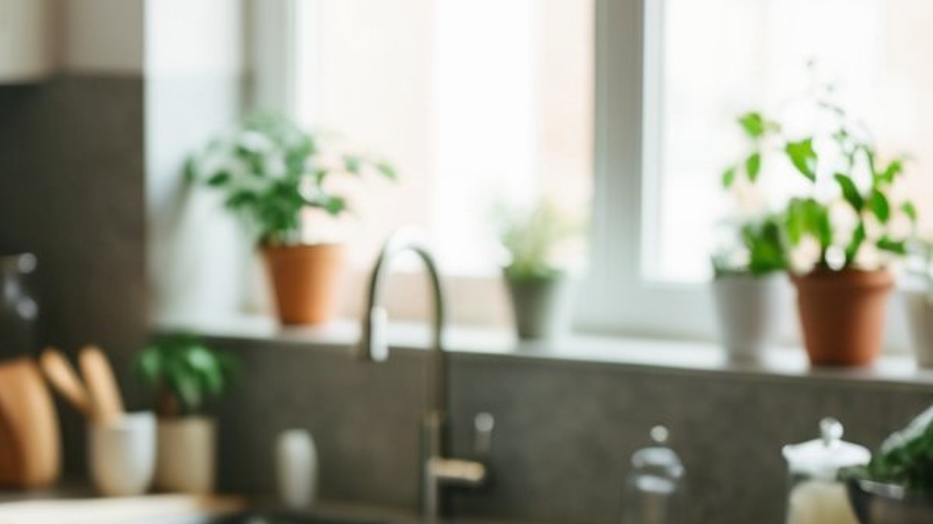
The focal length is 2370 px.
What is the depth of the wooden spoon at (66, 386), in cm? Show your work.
Edges: (43, 351), (90, 416)
True size across the line of sight ~ 13.9 cm
Size in pixels = sqrt((90 - 43)**2 + (416 - 351)**2) = 80 px
Depth = focal length * true size / size in pixels = 2370 * 13.9 / 80 = 411.8 cm
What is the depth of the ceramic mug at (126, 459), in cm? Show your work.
Edges: (121, 413), (121, 497)
True size across the line of sight ~ 14.3 cm
Size in pixels = 497 - 413 = 84 px
Depth = focal length * true size / size in pixels = 2370 * 14.3 / 84 = 403.5 cm
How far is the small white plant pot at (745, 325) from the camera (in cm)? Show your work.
Edges: (750, 273), (750, 367)
True size across the line of sight ~ 14.5 cm
Size in pixels = 367 - 273 = 94 px
Depth = focal length * true size / size in pixels = 2370 * 14.5 / 94 = 365.6 cm
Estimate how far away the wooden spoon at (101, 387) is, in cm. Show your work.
Edges: (90, 345), (109, 421)
True size across the line of sight ~ 13.4 cm
Size in pixels = sqrt((109 - 90)**2 + (421 - 345)**2) = 78 px
Depth = focal length * true size / size in pixels = 2370 * 13.4 / 78 = 407.2 cm
